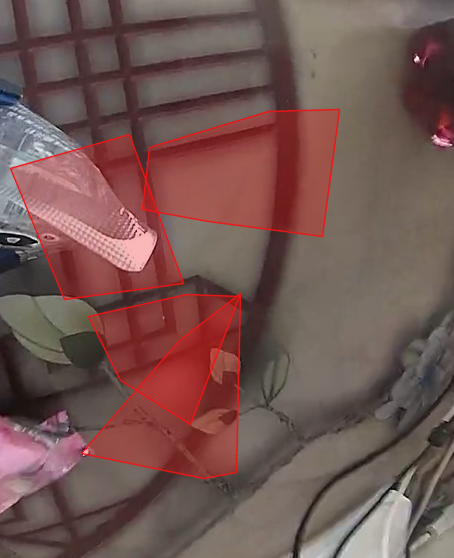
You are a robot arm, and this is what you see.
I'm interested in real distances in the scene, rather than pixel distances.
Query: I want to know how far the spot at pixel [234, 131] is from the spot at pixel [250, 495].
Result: 7.3 inches
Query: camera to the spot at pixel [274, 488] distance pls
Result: 9.8 inches
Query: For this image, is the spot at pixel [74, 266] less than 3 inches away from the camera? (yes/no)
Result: no
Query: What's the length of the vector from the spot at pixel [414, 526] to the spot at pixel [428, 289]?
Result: 10.1 inches
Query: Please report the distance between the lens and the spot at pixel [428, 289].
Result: 10.7 inches
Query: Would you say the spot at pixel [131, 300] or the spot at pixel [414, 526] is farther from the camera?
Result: the spot at pixel [414, 526]
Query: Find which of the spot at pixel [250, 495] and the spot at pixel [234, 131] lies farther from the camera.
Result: the spot at pixel [250, 495]
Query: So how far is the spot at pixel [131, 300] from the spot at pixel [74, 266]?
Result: 1.0 inches
